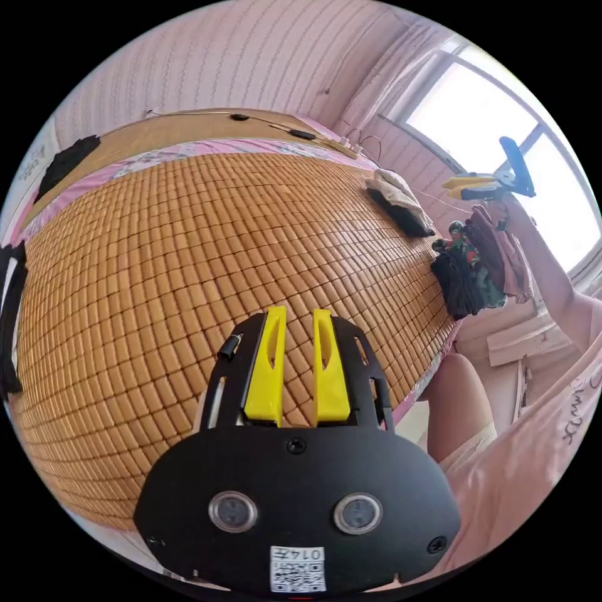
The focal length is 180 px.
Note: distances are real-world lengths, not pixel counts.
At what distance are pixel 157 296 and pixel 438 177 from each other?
2130 mm

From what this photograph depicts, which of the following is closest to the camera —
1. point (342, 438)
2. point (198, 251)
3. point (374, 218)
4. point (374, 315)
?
point (342, 438)

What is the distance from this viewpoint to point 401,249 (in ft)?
1.91

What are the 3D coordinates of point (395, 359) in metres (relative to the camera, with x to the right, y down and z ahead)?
(0.212, 0.122, 0.370)

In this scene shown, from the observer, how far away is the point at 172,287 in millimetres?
250

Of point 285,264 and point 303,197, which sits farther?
point 303,197

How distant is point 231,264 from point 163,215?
8.50 inches

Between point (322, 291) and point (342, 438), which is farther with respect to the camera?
point (322, 291)

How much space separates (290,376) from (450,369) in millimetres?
536

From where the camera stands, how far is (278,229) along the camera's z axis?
1.270ft

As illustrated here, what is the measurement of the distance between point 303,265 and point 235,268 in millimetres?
140

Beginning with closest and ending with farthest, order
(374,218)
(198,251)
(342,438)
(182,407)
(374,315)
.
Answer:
(342,438) < (182,407) < (198,251) < (374,315) < (374,218)

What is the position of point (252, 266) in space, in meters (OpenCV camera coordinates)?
(-0.098, -0.076, 0.324)

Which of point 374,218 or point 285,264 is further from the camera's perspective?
point 374,218

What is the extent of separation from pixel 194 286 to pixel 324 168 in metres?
0.74

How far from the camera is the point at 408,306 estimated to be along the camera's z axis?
1.516 feet

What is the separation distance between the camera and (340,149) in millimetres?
859

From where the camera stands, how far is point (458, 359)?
0.46 m

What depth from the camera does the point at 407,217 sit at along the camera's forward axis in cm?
62.6

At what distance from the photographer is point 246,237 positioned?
13.59 inches

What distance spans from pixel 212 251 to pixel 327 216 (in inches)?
13.46

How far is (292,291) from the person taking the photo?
33.5 cm

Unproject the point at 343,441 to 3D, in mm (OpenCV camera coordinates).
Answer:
(13, 44, 47)
